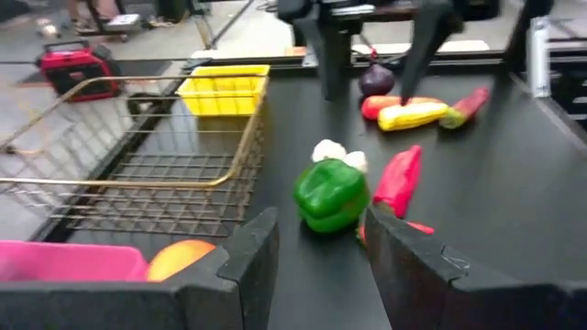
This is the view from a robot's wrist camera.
**Question:** How far am I from the pink bin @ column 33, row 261, measured at the fingertips (cm)? Format: JSON
**Answer:** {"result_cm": 36.1}

